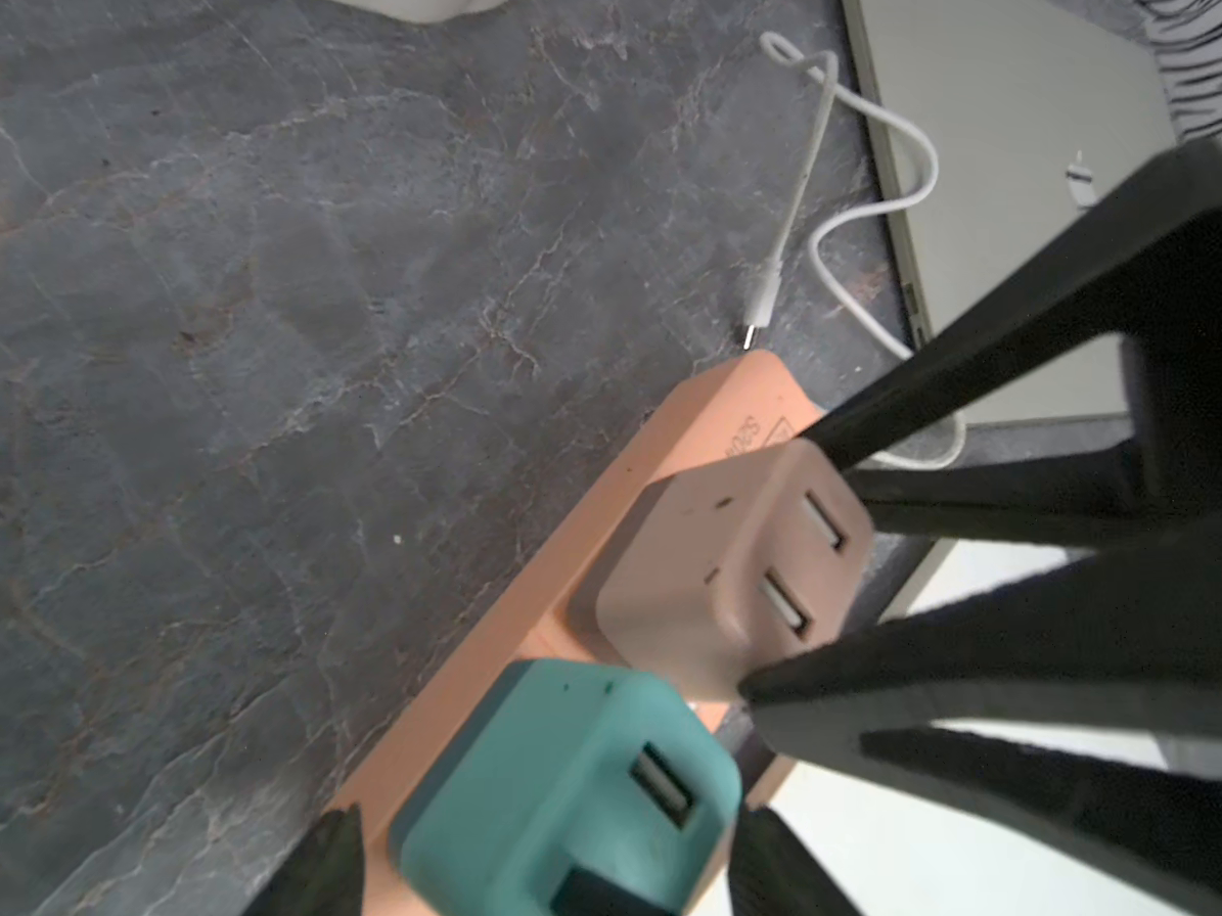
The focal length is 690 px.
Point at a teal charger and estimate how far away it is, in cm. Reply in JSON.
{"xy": [581, 772], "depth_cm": 9.2}
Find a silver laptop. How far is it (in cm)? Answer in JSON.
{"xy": [1031, 95], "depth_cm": 33.7}
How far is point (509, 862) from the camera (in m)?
0.086
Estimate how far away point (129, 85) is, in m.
0.150
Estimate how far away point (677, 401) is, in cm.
18.5
